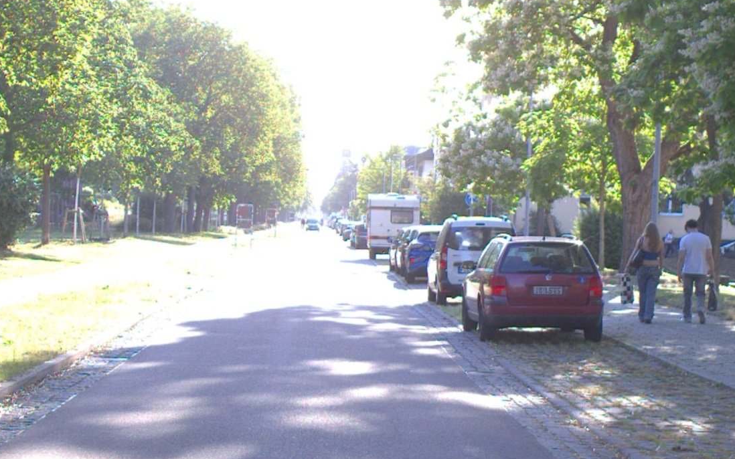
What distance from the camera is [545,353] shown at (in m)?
29.7

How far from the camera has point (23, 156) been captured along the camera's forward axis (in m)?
62.2

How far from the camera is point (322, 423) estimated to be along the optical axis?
17.6 meters

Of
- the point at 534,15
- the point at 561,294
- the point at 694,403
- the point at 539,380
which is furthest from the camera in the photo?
the point at 534,15

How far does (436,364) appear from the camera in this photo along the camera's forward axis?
26.7 meters

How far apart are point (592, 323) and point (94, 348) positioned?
8.06m

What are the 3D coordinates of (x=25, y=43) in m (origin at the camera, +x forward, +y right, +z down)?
(39.94, -5.97, -3.23)

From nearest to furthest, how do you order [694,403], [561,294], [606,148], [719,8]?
[694,403] < [561,294] < [719,8] < [606,148]

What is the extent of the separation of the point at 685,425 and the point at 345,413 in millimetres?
2822

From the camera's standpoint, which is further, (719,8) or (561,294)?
(719,8)

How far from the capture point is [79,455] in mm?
14746

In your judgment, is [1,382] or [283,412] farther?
[1,382]

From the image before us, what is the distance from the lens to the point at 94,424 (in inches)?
667

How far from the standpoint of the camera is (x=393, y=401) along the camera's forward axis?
20348 mm

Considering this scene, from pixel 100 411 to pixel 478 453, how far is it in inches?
144

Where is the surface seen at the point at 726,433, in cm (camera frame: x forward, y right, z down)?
(1827, 285, 162)

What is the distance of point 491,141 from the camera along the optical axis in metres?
79.8

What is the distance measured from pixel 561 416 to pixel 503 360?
328 inches

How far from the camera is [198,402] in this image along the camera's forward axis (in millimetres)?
19391

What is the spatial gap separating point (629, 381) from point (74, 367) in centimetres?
603

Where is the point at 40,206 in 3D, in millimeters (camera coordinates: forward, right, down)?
(58617, -8381, -585)

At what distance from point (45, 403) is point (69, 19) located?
2134 cm

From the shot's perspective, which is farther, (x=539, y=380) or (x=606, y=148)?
(x=606, y=148)
